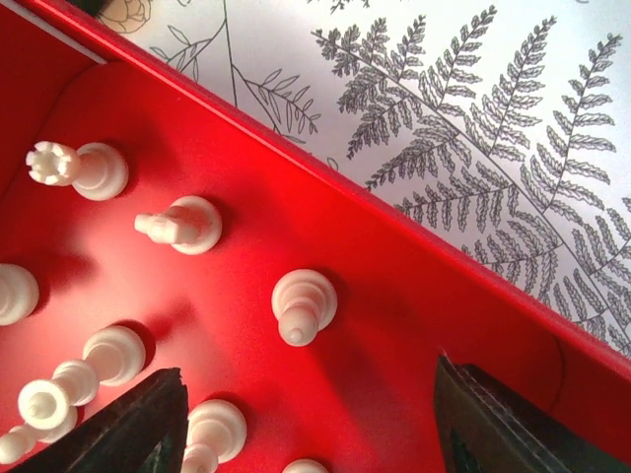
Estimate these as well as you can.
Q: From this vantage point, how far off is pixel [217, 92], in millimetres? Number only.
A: 133
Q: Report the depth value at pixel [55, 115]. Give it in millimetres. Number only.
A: 132
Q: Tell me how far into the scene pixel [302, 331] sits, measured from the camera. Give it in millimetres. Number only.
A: 103
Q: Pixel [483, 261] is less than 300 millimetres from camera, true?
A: yep
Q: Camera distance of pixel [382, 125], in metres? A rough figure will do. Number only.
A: 0.13
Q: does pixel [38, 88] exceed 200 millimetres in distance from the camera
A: nope
